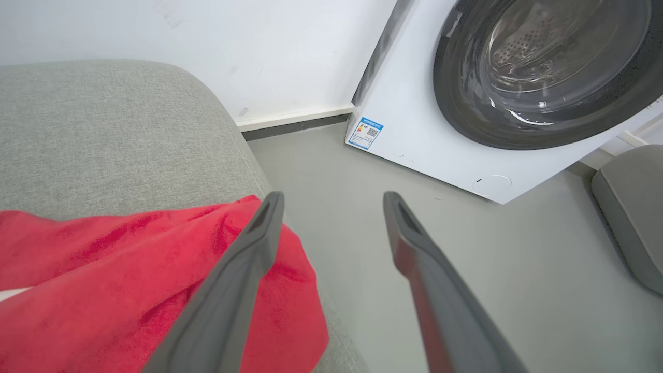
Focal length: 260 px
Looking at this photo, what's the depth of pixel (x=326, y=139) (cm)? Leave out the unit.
85.9

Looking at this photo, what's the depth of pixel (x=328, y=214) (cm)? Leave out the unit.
64.3

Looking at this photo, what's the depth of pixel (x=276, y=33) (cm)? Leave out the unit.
52.2

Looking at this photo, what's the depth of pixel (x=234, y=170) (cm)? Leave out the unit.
25.5

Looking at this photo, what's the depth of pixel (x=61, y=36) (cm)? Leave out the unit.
33.8

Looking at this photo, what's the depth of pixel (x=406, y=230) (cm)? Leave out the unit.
8.2

